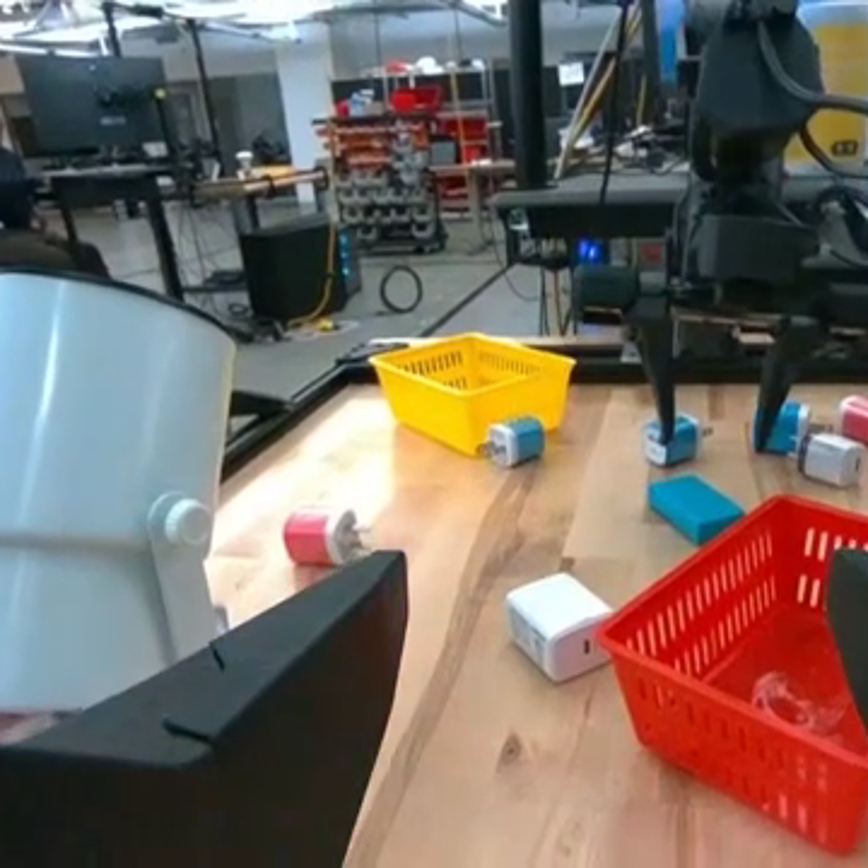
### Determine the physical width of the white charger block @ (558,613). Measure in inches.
2.0

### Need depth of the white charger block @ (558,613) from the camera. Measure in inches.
14.2

